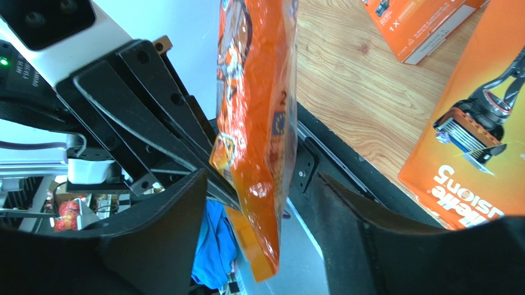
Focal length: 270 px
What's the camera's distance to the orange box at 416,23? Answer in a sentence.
It's about 9.2 inches away.
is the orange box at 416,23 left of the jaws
No
